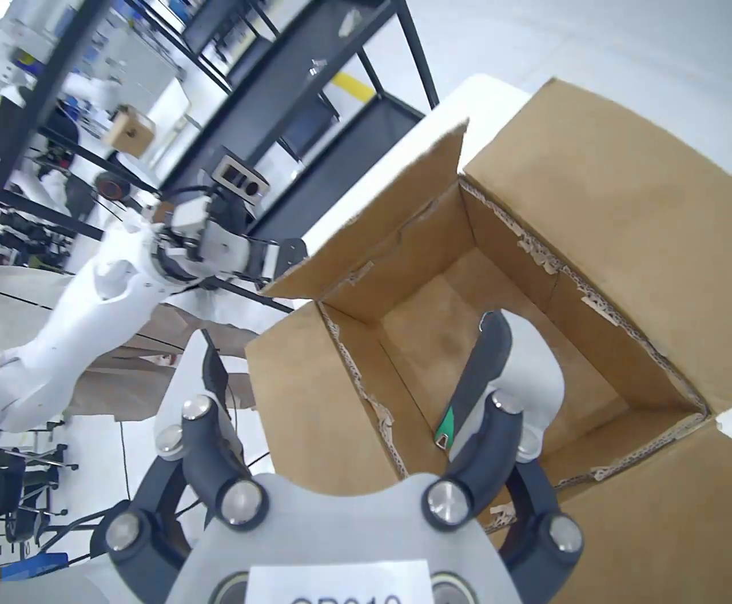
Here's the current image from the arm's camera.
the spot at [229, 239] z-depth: 28.2 cm
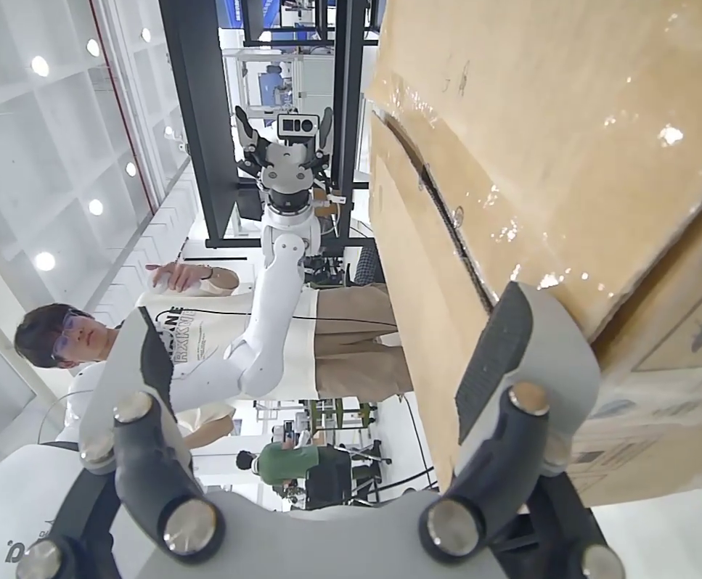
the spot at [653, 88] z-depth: 6.1 cm
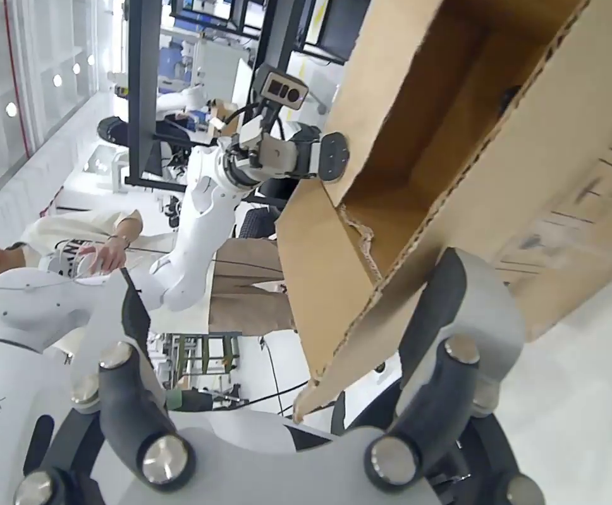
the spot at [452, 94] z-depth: 40.1 cm
